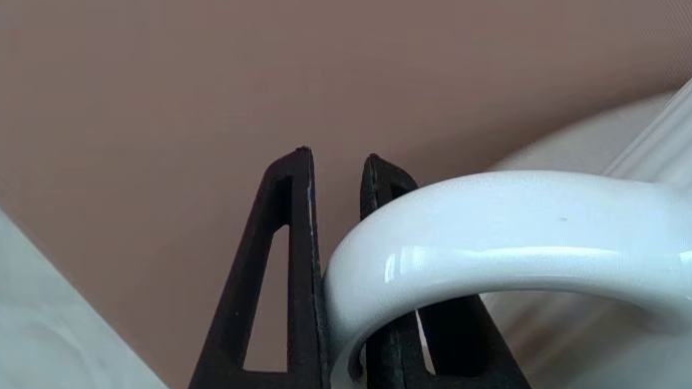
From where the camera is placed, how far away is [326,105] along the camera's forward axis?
0.371 metres

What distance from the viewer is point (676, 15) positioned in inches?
13.50

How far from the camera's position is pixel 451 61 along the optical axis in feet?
1.160

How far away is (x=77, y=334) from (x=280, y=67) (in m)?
1.007

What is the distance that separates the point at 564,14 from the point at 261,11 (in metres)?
0.149

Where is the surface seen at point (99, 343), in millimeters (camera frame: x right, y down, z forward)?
(-454, 274, 1157)

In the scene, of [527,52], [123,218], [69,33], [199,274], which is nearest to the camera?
[69,33]

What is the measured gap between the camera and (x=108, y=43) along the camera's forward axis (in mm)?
313

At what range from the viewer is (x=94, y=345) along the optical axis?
45.60 inches

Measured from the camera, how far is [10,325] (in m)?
1.198

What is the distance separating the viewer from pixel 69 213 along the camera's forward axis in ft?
1.296

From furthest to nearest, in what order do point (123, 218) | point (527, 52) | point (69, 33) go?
point (123, 218)
point (527, 52)
point (69, 33)

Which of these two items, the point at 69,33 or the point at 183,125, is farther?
the point at 183,125

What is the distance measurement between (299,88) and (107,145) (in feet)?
0.379

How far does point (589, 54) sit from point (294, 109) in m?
0.159

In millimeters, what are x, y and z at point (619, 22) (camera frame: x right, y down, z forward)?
(136, -86, 343)

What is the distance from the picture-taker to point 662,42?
35.7 cm

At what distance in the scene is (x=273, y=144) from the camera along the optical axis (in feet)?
1.289

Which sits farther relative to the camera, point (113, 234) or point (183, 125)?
point (113, 234)

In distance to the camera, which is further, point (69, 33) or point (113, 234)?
point (113, 234)

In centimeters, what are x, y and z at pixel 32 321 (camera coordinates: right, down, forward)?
(-60.5, 24.5, 119.8)

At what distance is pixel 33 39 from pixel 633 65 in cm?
31.1

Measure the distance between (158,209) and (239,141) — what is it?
78mm
